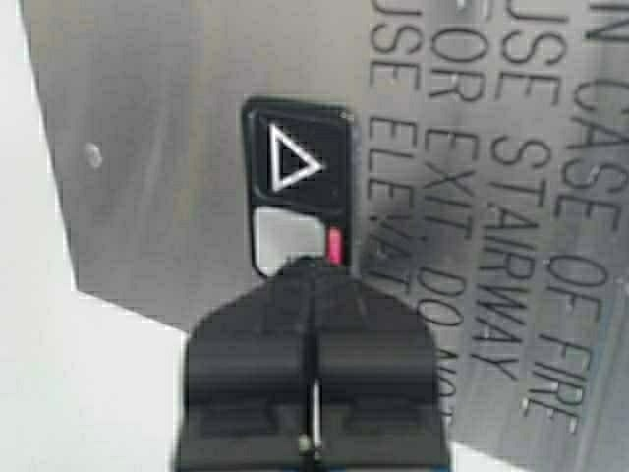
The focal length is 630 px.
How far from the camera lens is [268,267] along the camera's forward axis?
7.95 inches

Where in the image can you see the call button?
(299, 162)

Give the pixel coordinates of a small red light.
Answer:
(335, 246)

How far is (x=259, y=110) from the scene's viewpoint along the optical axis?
17.8 centimetres
